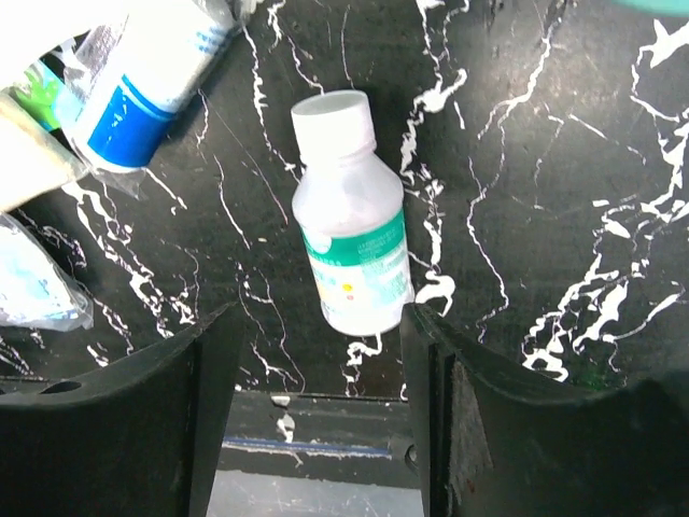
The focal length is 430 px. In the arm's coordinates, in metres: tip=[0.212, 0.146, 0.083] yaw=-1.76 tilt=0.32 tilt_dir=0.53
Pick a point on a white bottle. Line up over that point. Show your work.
White bottle: pixel (348, 196)
Spot straight below the gripper: (337, 266)
Gap right in the image ≈ 0.003 m
Gap up in the image ≈ 0.029 m
Image right, in the arm's axes = (cos(yaw), sin(yaw)) = (cos(-1.76), sin(-1.76)) = (-0.188, -0.982)
Image up, in the arm's axes = (-sin(yaw), cos(yaw)) = (0.982, -0.188)
Move = gap right * image right + gap up * image up = 0.003 * (-0.188, -0.982) + 0.029 * (0.982, -0.188) = (0.028, -0.008) m
New position = tip + move = (0.212, 0.146) + (0.028, -0.008) = (0.240, 0.138) m
Distance to move = sqrt(0.028^2 + (-0.008)^2) = 0.029 m
Lined up before the move (within 0.02 m)? 0.029 >= 0.02, so no
